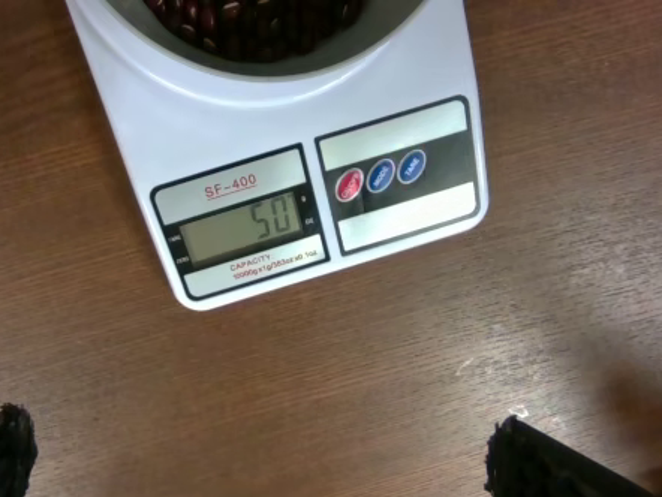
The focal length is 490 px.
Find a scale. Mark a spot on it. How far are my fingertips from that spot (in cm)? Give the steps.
Where the fingertips would meet: pixel (266, 442), depth ≈ 9.5 cm
Scale: pixel (304, 159), depth ≈ 20.9 cm
Ahead = object depth − fingertip depth = 20.9 − 9.5 = 11.4 cm
Right of the fingertips ≈ 1.5 cm
Down from the fingertips ≈ -8.2 cm
Distance = √(ahead² + right² + down²) = √(11.4² + 1.5² + (-8.2)²) = 14.1 cm
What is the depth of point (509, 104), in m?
0.232
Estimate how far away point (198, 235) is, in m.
0.216
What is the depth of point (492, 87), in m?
0.230
